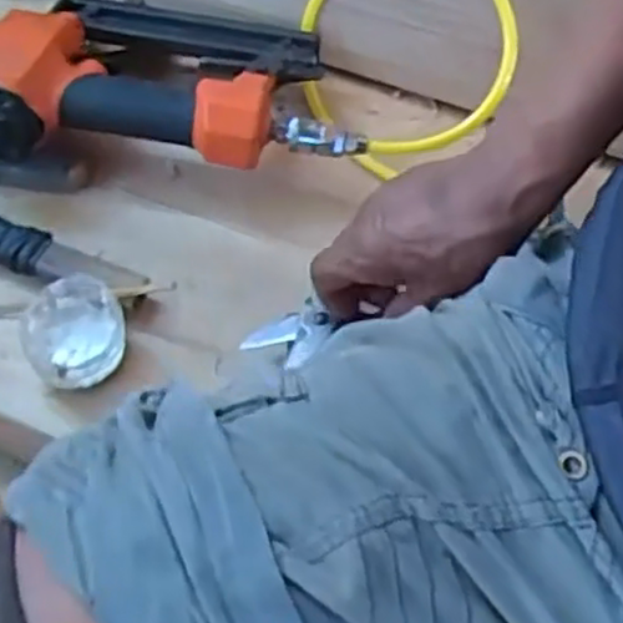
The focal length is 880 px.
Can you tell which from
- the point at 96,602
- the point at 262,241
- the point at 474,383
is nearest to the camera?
the point at 96,602

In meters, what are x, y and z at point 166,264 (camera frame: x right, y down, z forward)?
(-0.090, -0.030, 0.541)

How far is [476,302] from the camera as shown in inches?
16.34

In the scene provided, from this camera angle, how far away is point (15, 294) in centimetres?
52.5

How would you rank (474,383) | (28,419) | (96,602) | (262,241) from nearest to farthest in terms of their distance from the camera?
(96,602)
(474,383)
(28,419)
(262,241)

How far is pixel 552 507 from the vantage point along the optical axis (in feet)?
1.110

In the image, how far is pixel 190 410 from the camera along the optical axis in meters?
0.378

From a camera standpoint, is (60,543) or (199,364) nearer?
(60,543)

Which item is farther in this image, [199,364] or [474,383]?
[199,364]

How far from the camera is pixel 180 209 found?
1.874 feet

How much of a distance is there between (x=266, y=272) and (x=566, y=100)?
0.729 ft

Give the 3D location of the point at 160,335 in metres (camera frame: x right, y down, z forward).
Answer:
(-0.089, 0.013, 0.519)

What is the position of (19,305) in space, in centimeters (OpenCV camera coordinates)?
(-17.3, -0.4, 52.3)

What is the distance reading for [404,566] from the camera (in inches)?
13.38

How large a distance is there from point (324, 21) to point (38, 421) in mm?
333

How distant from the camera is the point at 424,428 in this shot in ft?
1.189

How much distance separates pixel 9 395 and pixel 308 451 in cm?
22.4

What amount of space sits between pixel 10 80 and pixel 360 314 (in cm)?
25.4

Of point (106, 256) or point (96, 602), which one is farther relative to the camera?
point (106, 256)

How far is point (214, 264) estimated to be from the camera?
0.543 m

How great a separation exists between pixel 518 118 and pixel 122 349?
0.246m

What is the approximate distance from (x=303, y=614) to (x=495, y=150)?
0.741ft

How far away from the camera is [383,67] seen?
2.027 ft
